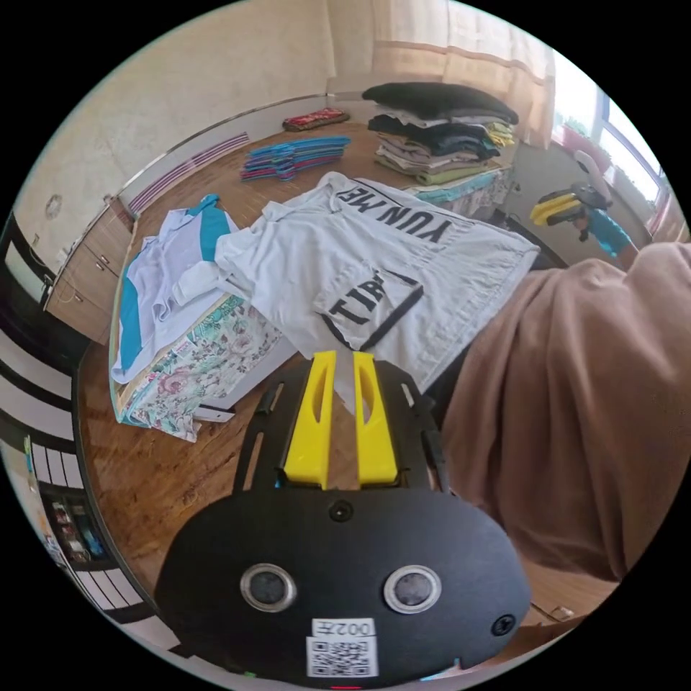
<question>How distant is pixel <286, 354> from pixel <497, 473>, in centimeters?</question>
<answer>roughly 73 centimeters</answer>
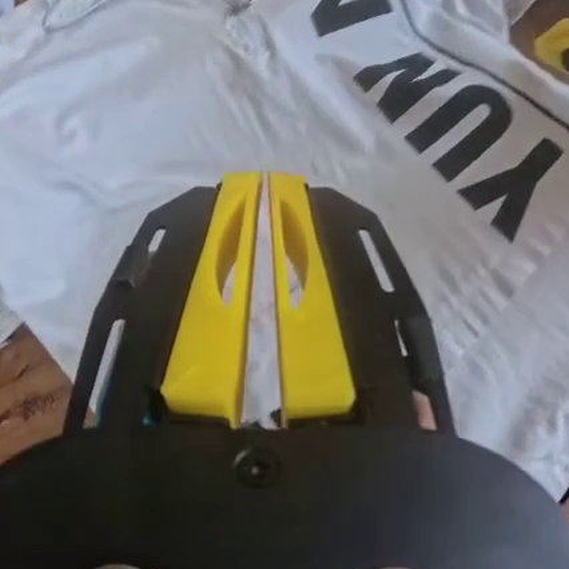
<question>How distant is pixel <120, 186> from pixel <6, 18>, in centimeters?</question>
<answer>roughly 21 centimeters</answer>
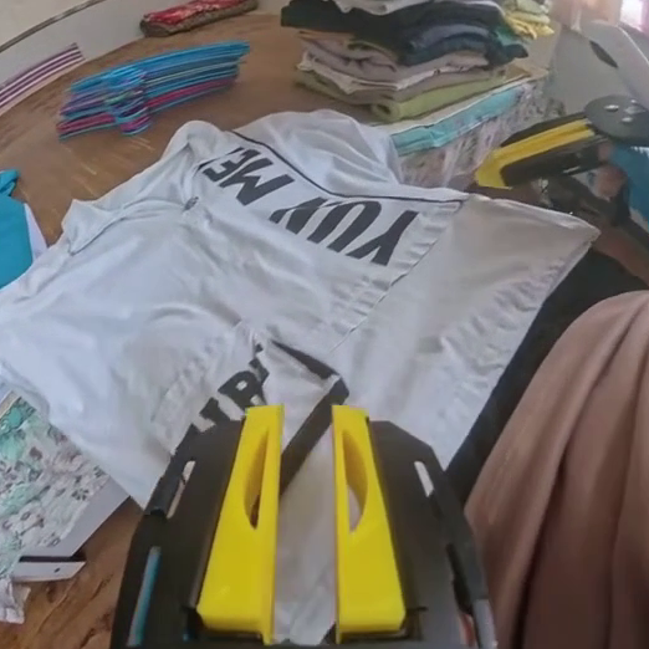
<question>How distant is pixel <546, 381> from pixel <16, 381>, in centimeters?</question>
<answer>roughly 46 centimeters</answer>
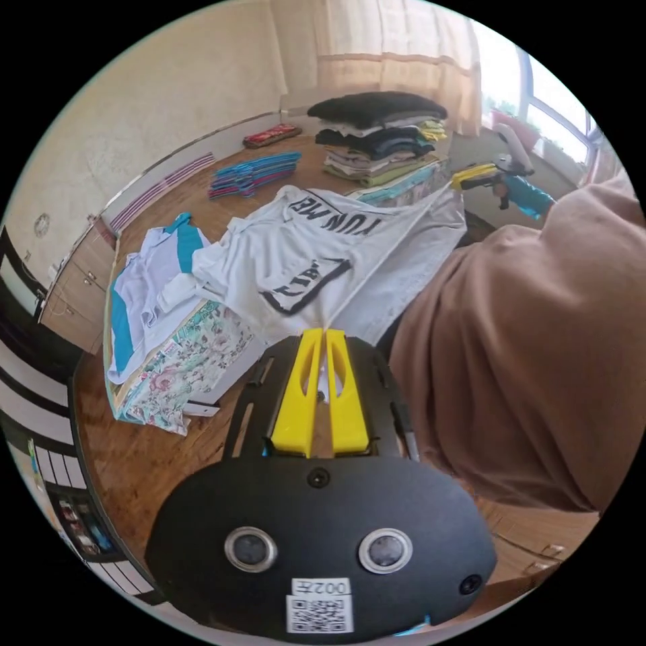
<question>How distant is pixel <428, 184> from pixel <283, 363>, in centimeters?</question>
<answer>roughly 136 centimeters</answer>
